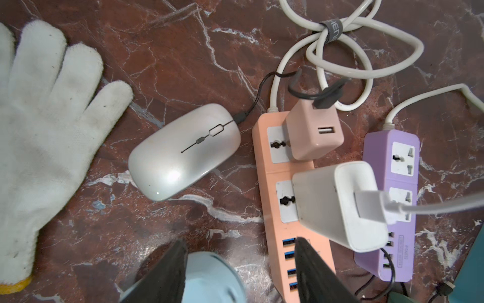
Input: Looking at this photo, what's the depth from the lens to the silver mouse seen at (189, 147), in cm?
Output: 15.7 cm
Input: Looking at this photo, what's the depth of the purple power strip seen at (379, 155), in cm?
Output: 20.4 cm
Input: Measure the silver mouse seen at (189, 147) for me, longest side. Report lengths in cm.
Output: 10.5 cm
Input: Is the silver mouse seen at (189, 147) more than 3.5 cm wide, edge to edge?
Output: yes
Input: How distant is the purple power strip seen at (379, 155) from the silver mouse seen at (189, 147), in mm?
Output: 219 mm
